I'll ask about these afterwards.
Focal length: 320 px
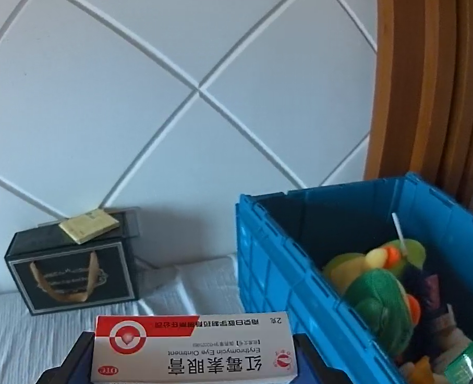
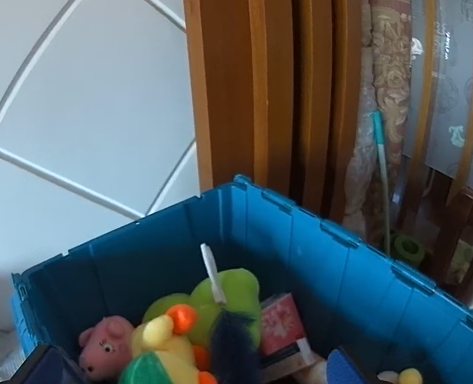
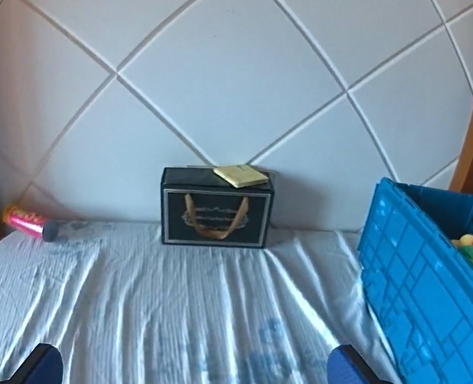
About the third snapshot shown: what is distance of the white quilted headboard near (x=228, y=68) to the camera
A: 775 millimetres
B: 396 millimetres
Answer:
A
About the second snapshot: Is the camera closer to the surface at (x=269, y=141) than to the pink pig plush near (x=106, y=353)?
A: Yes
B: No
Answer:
B
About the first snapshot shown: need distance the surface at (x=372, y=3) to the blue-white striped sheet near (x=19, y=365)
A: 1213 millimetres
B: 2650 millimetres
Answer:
A
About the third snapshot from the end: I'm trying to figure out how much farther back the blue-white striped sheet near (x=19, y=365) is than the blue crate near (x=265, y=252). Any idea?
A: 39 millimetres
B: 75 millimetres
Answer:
B
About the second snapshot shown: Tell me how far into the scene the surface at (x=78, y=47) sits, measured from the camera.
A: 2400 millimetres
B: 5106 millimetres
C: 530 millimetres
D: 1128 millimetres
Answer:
C
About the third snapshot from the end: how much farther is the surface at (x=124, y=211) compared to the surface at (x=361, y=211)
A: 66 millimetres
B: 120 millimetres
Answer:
B
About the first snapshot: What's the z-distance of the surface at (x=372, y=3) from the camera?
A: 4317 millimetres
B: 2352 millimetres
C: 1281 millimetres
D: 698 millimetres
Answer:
D
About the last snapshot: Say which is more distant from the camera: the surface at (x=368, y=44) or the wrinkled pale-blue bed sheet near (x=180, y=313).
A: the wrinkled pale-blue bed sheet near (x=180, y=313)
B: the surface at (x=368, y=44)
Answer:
B
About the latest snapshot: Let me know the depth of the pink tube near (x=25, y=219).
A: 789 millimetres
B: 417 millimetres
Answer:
A
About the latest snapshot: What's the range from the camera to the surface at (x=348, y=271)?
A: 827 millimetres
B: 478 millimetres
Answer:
A
